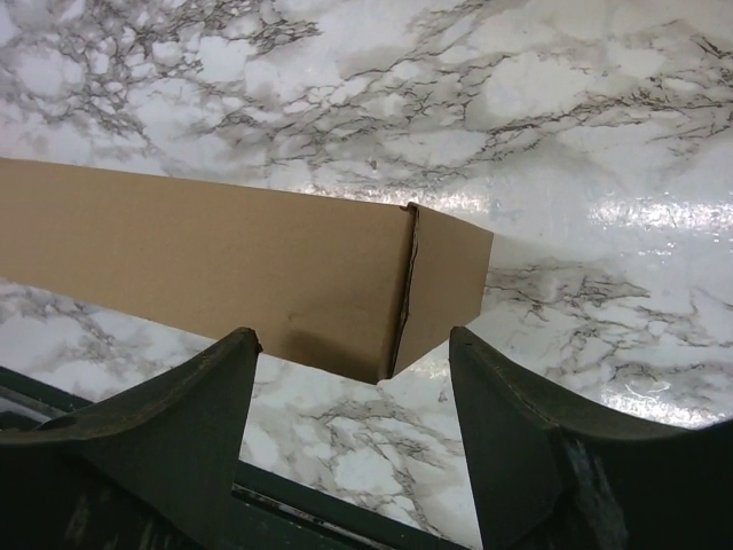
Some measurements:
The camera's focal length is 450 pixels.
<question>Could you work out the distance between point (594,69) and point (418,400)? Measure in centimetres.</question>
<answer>I'd say 25.7cm.</answer>
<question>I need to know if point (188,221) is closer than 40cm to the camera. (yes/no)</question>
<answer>yes</answer>
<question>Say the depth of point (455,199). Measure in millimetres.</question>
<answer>Point (455,199) sits about 323mm away.</answer>
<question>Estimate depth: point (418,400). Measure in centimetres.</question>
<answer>Maybe 34.2cm.</answer>
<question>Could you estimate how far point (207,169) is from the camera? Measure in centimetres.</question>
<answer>It's about 41.0cm away.</answer>
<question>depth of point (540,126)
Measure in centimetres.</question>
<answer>Roughly 29.9cm.</answer>
